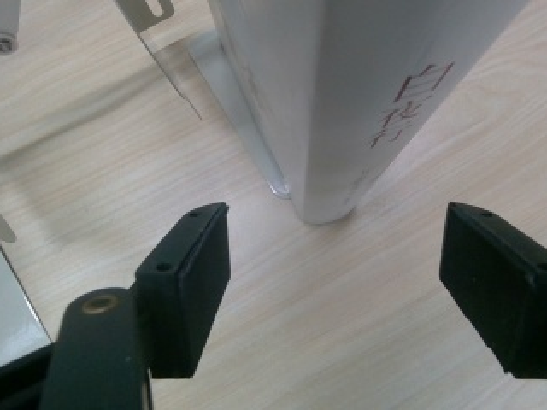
In the real scene, the point at (111, 299) and the point at (26, 24) are separated by 29 cm, point to point.
The depth of the point at (111, 299) is 7 cm.
The image puts the point at (342, 222) at a depth of 24 cm.
Weighing the point at (26, 24) against the point at (515, 386) for camera distance, the nearer is the point at (515, 386).
From the look of it, the point at (421, 158) is 24 cm from the camera.
